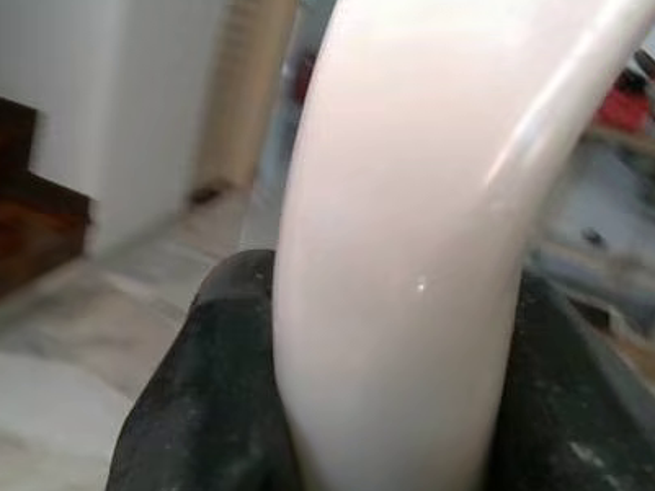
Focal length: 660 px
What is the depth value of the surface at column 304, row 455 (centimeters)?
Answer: 5.9 centimeters.
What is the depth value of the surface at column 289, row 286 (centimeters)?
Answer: 5.9 centimeters.
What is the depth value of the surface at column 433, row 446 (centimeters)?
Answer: 5.7 centimeters.
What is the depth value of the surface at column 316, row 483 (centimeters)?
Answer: 5.9 centimeters.
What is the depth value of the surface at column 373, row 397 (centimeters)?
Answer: 5.6 centimeters.
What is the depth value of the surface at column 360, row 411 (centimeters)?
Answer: 5.6 centimeters.
